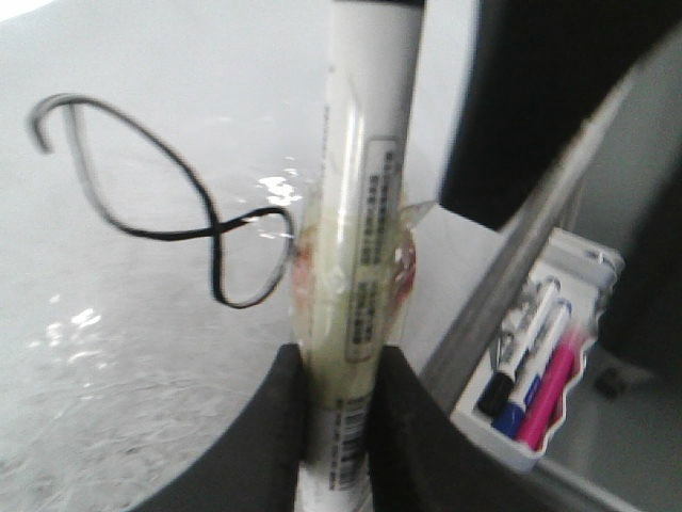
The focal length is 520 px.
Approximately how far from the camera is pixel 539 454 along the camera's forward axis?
35.7cm

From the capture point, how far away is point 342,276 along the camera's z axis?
3.50 inches

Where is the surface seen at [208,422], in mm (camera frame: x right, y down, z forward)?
(-42, 60, 168)

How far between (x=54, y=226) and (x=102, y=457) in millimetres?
67

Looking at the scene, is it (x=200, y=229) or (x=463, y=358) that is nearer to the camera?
(x=200, y=229)

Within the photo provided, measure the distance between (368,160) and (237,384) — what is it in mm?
120

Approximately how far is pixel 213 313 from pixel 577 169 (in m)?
0.264

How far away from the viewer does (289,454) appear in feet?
0.242

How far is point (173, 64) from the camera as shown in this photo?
18.9 centimetres

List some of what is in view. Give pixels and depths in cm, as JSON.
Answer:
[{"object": "small white tray", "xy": [554, 353], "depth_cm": 42.5}, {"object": "marker", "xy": [361, 245], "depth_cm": 8.7}]

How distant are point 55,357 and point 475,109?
0.129 m

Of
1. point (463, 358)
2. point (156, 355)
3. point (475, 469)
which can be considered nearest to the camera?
point (475, 469)

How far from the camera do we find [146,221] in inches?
6.72

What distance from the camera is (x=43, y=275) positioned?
15.0 centimetres

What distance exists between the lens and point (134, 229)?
168 millimetres

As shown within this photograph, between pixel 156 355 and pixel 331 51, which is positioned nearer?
pixel 331 51

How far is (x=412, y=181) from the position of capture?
9.89 inches

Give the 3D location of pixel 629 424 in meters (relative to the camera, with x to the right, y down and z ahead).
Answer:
(0.617, 0.405, 1.138)
